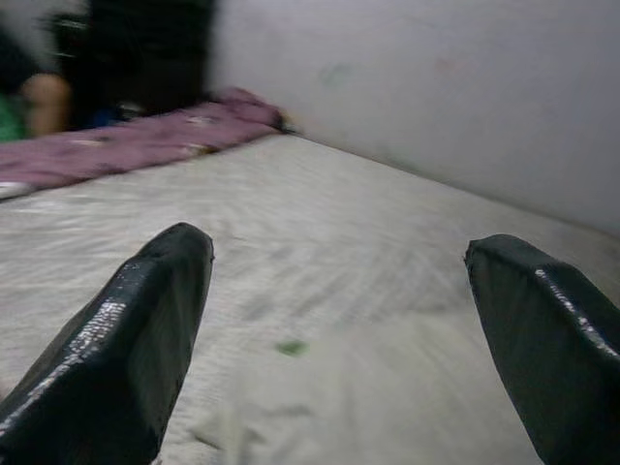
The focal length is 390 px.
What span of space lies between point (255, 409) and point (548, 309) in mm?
384

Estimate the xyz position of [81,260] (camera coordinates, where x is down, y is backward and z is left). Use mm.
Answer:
(60, -746, 431)

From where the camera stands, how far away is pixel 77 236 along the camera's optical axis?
814 mm

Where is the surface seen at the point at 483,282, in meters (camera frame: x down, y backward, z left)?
(0.013, -0.096, -0.043)

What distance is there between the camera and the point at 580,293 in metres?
0.069

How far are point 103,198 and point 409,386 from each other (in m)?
0.876

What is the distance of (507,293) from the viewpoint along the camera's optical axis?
0.276 ft

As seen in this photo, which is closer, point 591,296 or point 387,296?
point 591,296

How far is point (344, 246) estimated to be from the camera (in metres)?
0.906

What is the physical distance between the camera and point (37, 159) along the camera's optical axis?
41.52 inches

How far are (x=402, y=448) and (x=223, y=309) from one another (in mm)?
410

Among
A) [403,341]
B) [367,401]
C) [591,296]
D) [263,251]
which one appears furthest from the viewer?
[263,251]

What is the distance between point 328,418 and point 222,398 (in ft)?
0.653

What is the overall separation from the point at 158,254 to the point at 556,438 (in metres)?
0.080

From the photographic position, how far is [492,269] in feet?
0.298

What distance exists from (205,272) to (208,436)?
444 mm

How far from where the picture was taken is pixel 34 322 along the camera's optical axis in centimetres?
59.1

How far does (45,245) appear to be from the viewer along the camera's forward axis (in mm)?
775

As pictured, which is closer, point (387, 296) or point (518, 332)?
point (518, 332)

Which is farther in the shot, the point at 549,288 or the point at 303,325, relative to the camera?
the point at 303,325

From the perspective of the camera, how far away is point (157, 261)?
74 millimetres

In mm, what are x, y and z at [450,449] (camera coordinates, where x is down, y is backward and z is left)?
(185, -329, -119)

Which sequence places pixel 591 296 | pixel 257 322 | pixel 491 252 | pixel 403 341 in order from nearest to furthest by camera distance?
pixel 591 296, pixel 491 252, pixel 403 341, pixel 257 322
